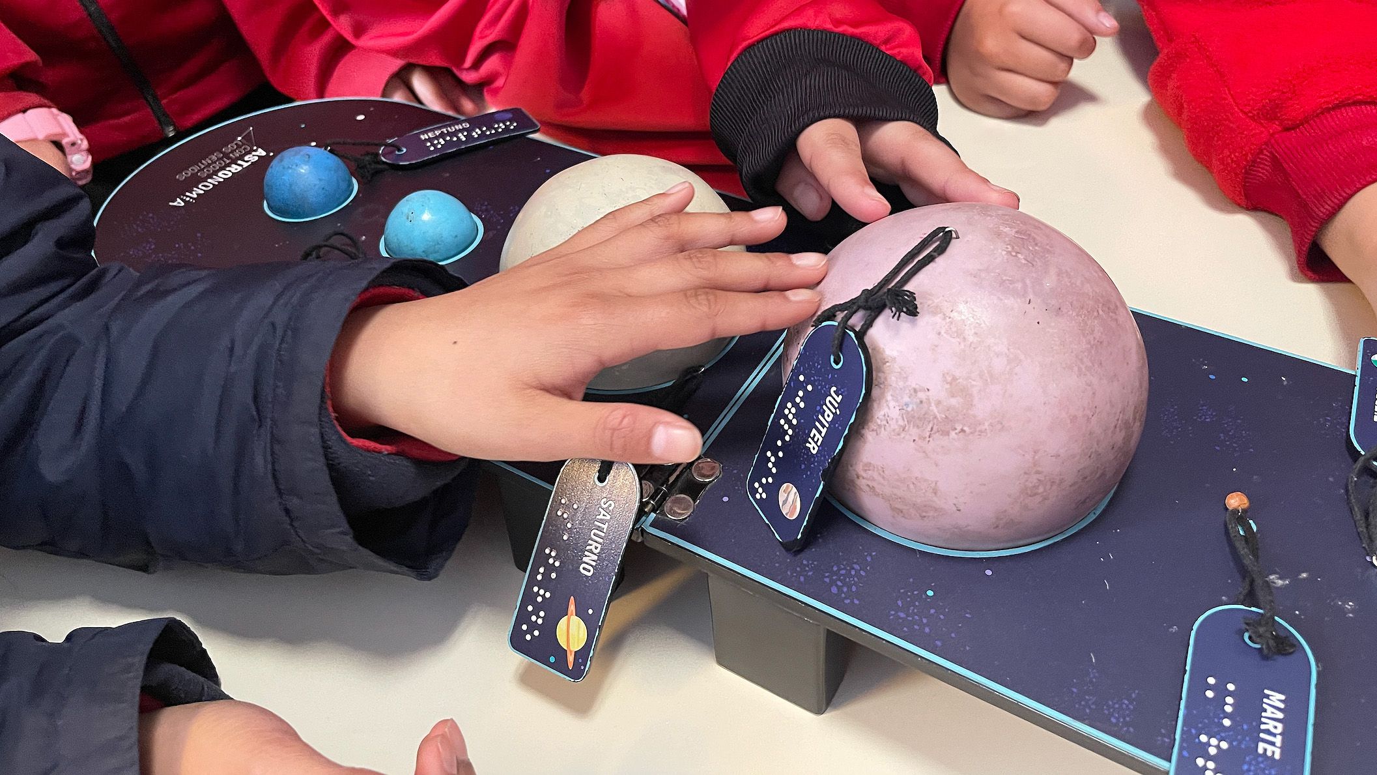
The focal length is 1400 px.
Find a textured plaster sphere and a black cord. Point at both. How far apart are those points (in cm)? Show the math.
Textured plaster sphere: at (989, 380), depth ≈ 43.5 cm
Black cord: at (1254, 581), depth ≈ 44.1 cm
Gap in the image plane ≈ 10.6 cm
Depth gap = 44.1 - 43.5 = 0.6 cm
Total distance = √(gap in the image plane² + depth gap²) = √(10.6² + 0.6²) = 10.6 cm
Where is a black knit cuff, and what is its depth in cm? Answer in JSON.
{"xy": [808, 98], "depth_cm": 60.2}
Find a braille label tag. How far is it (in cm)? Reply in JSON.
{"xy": [807, 432], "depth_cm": 46.2}
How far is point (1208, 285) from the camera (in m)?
0.629
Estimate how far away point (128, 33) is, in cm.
75.2
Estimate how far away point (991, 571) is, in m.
0.465
